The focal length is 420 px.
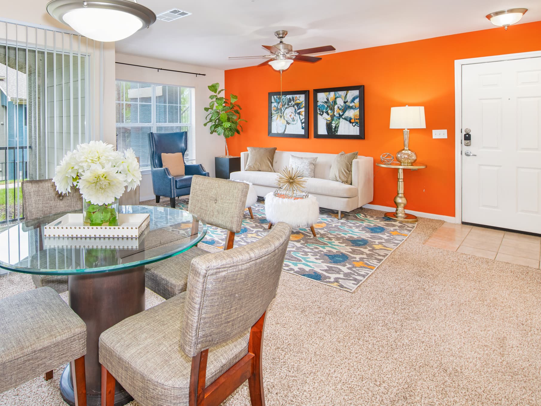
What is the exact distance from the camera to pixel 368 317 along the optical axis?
2.68 meters

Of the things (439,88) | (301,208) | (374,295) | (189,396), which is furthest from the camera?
(439,88)

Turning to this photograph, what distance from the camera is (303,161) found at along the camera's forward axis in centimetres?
614

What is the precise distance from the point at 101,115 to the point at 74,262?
233cm

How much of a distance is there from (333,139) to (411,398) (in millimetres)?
4910

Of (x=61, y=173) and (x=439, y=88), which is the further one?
(x=439, y=88)

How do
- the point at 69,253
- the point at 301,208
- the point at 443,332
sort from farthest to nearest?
the point at 301,208 > the point at 443,332 > the point at 69,253

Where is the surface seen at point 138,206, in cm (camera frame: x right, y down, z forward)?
(-84, 2, 255)

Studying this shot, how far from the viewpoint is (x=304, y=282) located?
3.24 m

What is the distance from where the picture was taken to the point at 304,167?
6093 millimetres

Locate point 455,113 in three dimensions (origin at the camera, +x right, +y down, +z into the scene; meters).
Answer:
(2.13, -1.06, 5.33)

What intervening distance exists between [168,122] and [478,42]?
4.42 metres

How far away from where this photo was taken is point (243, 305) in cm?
117

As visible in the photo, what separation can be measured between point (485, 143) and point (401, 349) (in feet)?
11.9

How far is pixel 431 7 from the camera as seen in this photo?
13.6ft

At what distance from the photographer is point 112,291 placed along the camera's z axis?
1654mm

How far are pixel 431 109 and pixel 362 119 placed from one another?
90cm

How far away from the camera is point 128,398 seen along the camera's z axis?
5.47ft

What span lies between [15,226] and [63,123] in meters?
1.55

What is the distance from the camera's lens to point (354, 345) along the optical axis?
2.32 m

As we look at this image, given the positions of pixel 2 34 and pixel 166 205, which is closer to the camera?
pixel 2 34

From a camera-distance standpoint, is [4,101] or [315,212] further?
[315,212]

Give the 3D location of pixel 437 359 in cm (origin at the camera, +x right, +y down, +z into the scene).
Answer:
(81, 78, 224)
